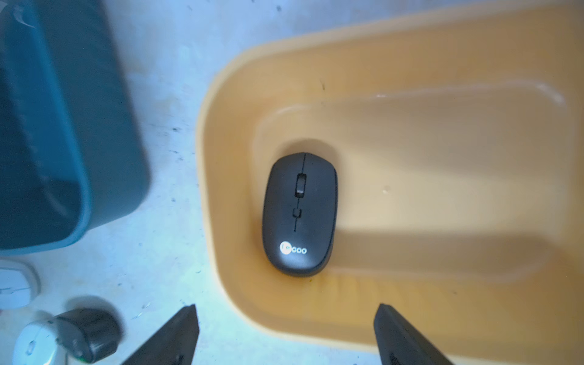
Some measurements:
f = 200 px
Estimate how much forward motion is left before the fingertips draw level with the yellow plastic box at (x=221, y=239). 4.6 cm
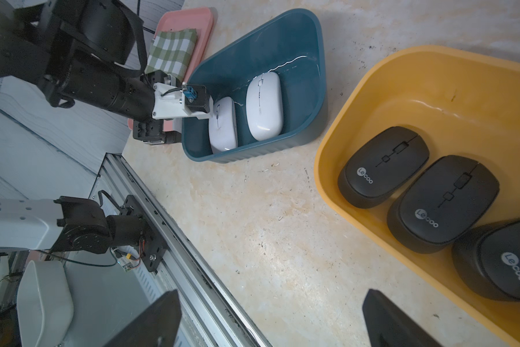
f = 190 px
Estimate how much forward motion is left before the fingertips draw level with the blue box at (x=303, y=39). 26.8 cm
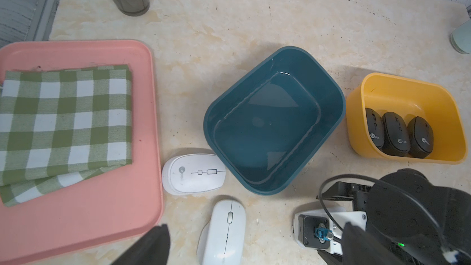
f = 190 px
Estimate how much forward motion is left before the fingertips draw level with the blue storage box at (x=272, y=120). 26.8 cm
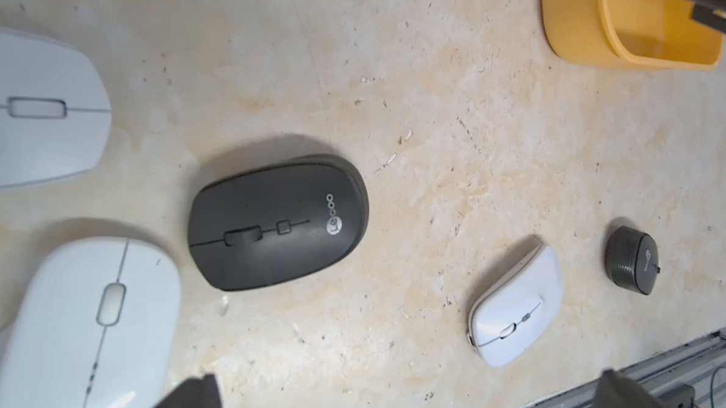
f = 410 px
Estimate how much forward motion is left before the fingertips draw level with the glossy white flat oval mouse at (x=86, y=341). 5.1 cm
